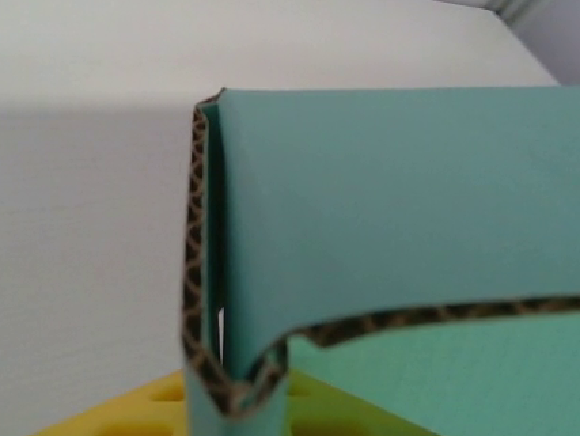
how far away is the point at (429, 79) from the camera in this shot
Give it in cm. Around 48.3 cm
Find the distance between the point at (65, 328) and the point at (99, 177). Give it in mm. Around 79 mm
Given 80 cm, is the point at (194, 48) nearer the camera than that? Yes
